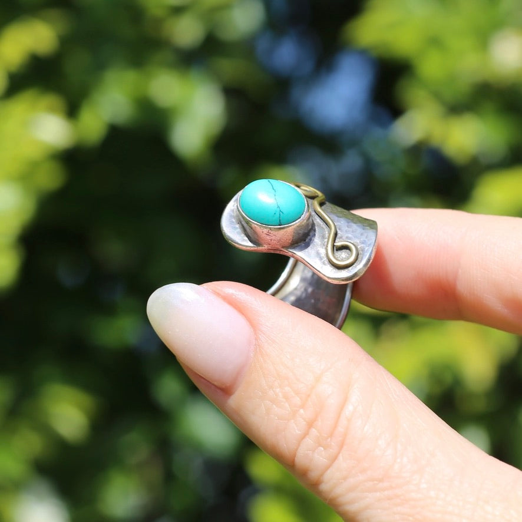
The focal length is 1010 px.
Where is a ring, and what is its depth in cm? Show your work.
Location: (304, 243)
Edge pixels: (241, 191), (352, 284)
Size in the image = sqrt((352 - 241)**2 + (284 - 191)**2) = 145 px
Real size ~ 2.0 cm
Depth = focal length * real size / size in the image = 1010 * 2.0 / 145 = 13.9 cm
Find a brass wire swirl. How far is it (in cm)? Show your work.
Location: (331, 228)
Edge pixels: (301, 183), (348, 266)
Size in the image = sqrt((348 - 301)**2 + (266 - 183)**2) = 95 px
Real size ~ 1.3 cm
Depth = focal length * real size / size in the image = 1010 * 1.3 / 95 = 13.8 cm
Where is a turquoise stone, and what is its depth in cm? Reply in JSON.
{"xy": [272, 202], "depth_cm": 13.9}
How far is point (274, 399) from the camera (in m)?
0.130
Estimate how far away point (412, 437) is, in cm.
12.7
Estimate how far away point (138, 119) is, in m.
0.185
